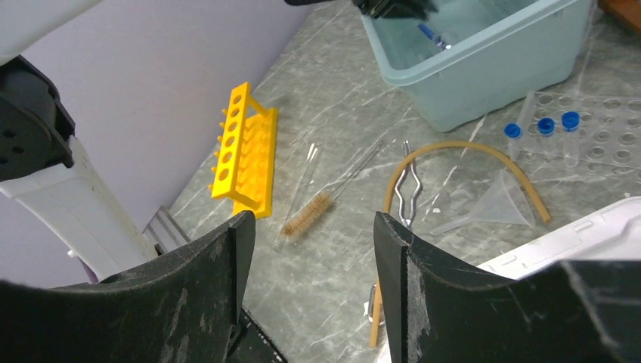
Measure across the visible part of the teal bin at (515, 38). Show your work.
Real span ~ 19.8 cm
Edges: (384, 79), (584, 34)
Span in pixels = sqrt((584 - 384)**2 + (79 - 34)**2) = 205 px
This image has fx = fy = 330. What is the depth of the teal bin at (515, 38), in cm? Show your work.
Depth = focal length * real span / span in pixels = 330 * 19.8 / 205 = 31.9 cm
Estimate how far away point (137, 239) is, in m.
0.369
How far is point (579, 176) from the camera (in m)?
0.334
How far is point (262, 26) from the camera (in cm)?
73.1
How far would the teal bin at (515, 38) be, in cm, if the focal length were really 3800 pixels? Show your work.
Depth = focal length * real span / span in pixels = 3800 * 19.8 / 205 = 367.0 cm
